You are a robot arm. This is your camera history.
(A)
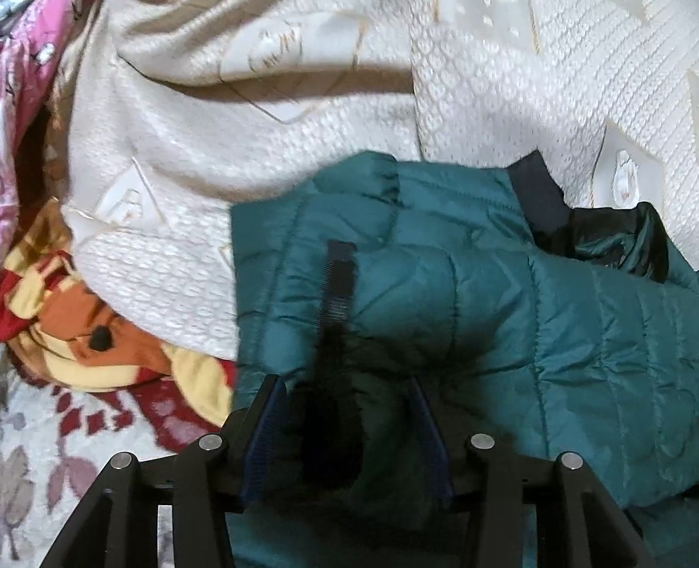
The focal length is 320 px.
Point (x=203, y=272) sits 21.0 centimeters from the camera.
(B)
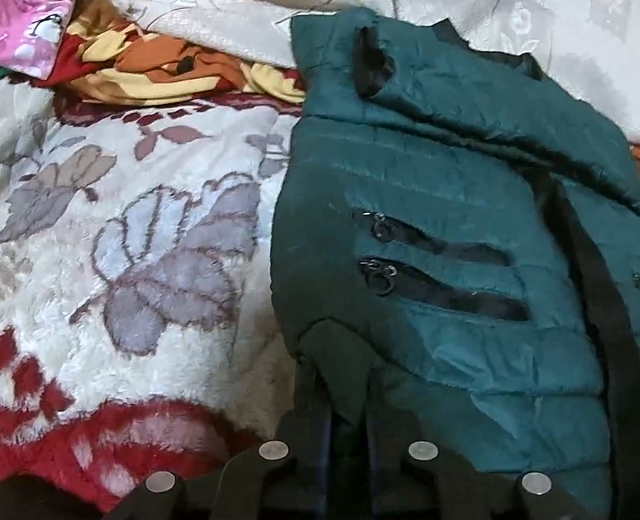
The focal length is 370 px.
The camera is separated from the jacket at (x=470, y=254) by 21.3 centimeters.
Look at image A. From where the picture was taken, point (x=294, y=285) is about 15.3 centimeters away.
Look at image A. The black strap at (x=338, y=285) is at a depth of 12.6 centimeters.
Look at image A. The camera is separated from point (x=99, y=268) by 19.1 centimeters.
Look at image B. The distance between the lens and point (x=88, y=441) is 15.1 centimeters.
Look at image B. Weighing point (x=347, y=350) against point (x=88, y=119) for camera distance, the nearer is point (x=347, y=350).
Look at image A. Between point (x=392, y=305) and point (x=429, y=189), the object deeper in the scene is point (x=429, y=189).
